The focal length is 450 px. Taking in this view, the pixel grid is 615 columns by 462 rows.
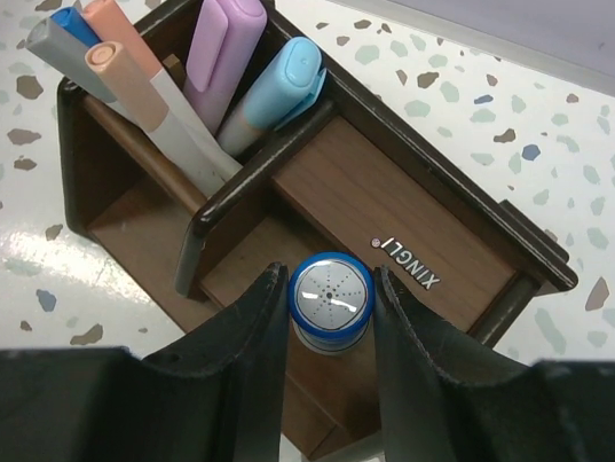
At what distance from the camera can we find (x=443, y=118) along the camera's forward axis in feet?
1.086

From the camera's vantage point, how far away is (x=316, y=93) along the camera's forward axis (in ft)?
0.526

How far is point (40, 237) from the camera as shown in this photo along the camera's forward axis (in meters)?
0.294

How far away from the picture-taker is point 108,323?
0.282 metres

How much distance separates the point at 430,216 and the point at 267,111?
0.241 feet

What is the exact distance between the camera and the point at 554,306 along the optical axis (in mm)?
296

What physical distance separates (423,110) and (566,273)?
0.208m

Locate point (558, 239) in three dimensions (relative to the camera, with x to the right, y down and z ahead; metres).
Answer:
(0.179, 0.006, 0.310)

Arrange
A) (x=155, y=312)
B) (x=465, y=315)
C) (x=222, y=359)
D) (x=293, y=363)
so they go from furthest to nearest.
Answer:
1. (x=155, y=312)
2. (x=293, y=363)
3. (x=465, y=315)
4. (x=222, y=359)

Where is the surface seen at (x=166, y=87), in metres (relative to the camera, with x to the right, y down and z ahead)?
(-0.056, -0.057, 0.183)

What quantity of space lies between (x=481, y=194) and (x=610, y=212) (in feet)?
0.741

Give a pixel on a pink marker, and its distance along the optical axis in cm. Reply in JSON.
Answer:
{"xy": [225, 44], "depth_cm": 16.8}

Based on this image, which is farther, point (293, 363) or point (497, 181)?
point (497, 181)

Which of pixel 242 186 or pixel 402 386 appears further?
pixel 242 186

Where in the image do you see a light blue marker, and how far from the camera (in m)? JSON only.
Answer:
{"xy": [280, 84], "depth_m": 0.155}

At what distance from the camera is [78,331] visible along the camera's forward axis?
0.280m

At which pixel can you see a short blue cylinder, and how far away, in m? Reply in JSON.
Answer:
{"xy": [330, 298], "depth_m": 0.141}

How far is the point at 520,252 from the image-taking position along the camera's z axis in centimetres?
15.9

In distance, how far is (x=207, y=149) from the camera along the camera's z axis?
0.194 m

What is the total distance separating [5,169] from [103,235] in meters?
0.111
